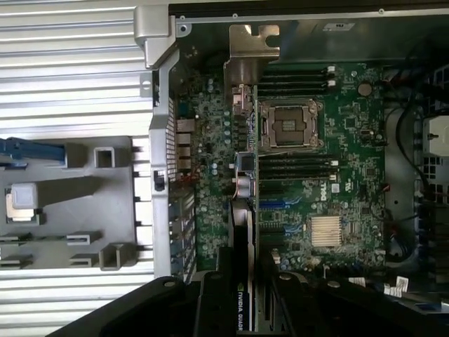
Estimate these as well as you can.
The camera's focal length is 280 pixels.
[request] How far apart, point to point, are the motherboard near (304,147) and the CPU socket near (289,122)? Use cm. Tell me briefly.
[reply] It comes to 4.3 cm.
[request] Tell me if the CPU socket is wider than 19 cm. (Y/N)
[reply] N
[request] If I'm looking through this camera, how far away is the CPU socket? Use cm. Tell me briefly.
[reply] 40.7 cm.
